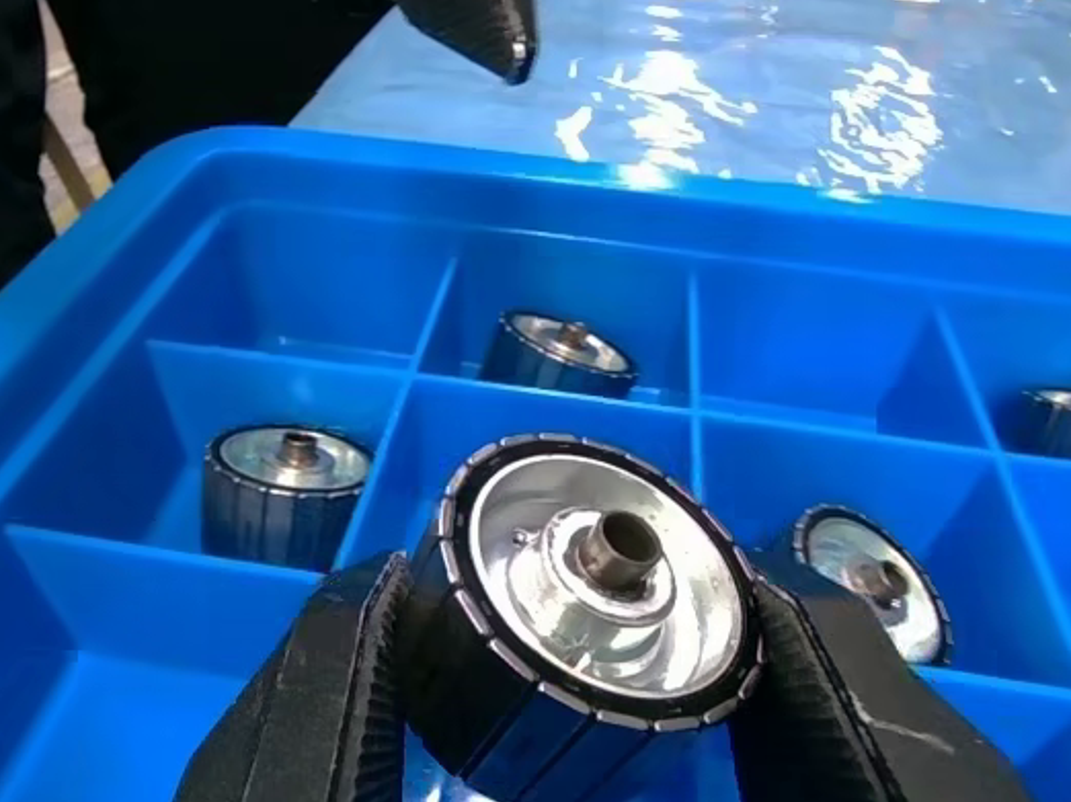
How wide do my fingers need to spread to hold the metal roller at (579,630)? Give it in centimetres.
4.3 cm
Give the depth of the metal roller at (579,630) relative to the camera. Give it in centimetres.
7.8 cm
